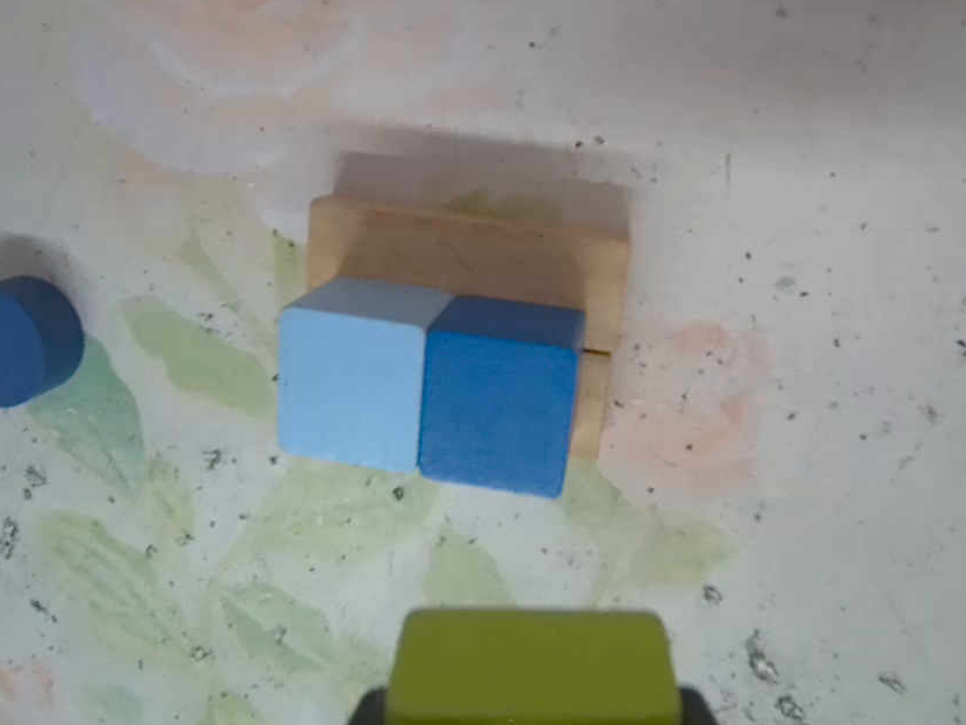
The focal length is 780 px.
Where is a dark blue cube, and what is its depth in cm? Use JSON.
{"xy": [502, 350], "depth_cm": 15.2}
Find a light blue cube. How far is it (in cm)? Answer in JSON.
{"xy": [355, 325], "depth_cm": 15.4}
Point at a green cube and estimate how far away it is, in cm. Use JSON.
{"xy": [533, 698], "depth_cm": 8.2}
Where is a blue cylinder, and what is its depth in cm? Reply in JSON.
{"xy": [14, 341], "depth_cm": 19.7}
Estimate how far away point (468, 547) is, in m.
0.210
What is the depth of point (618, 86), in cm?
18.2
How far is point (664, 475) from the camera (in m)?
0.199
